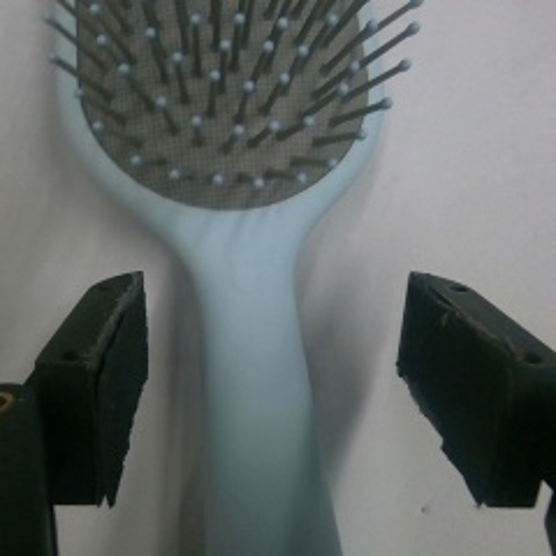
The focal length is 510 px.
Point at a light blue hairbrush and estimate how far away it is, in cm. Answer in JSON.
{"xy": [223, 100], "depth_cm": 8.8}
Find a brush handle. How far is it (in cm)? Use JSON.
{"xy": [267, 494], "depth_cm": 8.7}
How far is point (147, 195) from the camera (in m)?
0.10
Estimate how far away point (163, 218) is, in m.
0.10
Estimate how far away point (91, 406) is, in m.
0.06
